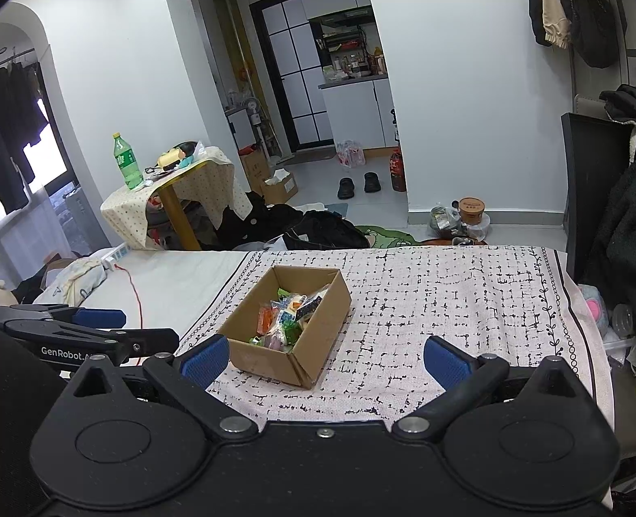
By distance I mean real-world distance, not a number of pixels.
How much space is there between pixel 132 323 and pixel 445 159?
1486 millimetres

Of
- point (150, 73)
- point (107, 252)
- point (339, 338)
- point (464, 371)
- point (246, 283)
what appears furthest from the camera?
point (150, 73)

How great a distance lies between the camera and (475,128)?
3.955ft

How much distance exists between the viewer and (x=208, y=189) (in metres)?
1.44

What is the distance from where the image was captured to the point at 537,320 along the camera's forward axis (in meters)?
0.41

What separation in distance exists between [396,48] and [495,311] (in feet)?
4.06

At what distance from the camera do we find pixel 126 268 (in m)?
1.04

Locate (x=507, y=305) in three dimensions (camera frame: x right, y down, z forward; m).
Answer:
(0.337, 0.082, 0.460)

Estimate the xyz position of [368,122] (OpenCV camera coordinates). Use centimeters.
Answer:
(44.6, -122.9, 251.0)

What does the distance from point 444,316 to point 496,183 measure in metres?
1.18

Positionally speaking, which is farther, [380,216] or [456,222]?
[380,216]

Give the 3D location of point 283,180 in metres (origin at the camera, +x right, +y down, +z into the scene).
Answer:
(-0.257, -0.581, 2.217)

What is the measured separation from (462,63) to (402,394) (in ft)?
4.45

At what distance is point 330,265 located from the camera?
715 mm

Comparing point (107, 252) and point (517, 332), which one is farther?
point (107, 252)

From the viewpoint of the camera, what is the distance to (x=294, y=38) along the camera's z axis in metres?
2.61

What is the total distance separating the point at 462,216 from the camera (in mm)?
1368

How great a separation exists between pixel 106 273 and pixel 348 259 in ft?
3.39

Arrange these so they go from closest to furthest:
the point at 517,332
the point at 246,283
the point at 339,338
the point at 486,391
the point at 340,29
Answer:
the point at 486,391 → the point at 517,332 → the point at 339,338 → the point at 246,283 → the point at 340,29

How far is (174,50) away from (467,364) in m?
2.04

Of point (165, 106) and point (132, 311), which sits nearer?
point (132, 311)

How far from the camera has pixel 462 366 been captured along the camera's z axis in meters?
0.09

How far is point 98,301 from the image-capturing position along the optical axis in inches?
34.94
